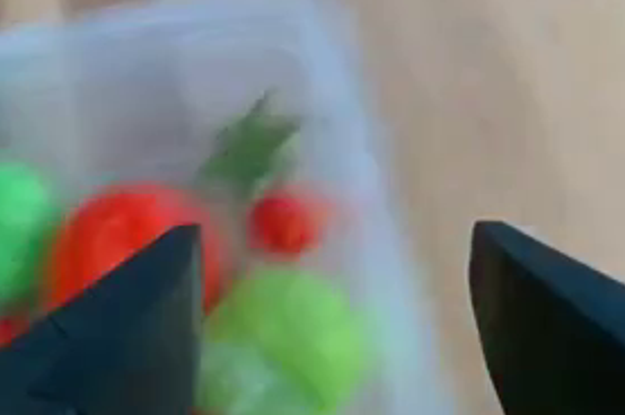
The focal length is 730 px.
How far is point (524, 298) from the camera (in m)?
0.087
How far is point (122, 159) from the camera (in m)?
0.281
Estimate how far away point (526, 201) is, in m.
0.272
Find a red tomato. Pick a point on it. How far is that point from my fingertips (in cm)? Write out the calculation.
Where the fingertips would meet: at (344, 251), depth ~ 10.9 cm
Red tomato: at (287, 215), depth ~ 26.5 cm
Forward = object depth - fingertip depth = 26.5 - 10.9 = 15.6 cm
Right of the fingertips ~ -0.5 cm
Down from the fingertips ~ 1.4 cm
Straight-line distance = sqrt(forward**2 + right**2 + down**2) = sqrt(15.6**2 + (-0.5)**2 + 1.4**2) = 15.7 cm
